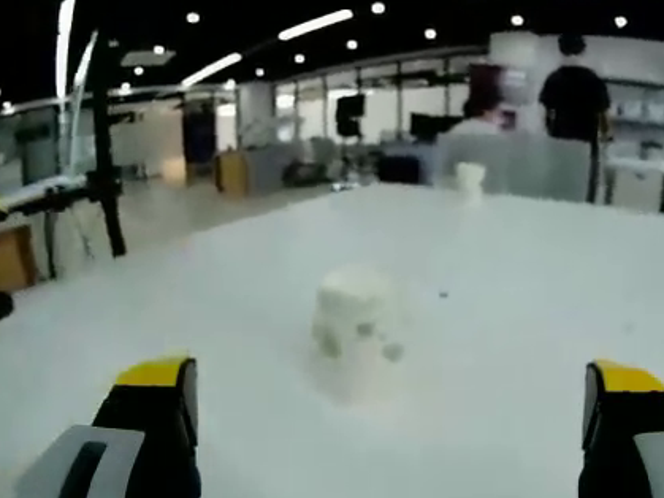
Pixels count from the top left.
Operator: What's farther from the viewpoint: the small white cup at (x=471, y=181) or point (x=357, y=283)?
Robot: Farther: the small white cup at (x=471, y=181)
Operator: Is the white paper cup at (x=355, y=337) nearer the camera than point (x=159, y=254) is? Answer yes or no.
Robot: yes
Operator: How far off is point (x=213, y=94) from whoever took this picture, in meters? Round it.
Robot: I'd estimate 5.65 meters.
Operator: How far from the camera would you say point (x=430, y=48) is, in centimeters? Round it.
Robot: 491 centimeters.
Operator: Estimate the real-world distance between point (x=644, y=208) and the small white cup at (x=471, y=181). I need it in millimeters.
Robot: About 2055 millimeters apart.
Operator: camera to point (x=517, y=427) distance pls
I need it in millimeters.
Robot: Point (x=517, y=427) sits about 167 millimeters away.
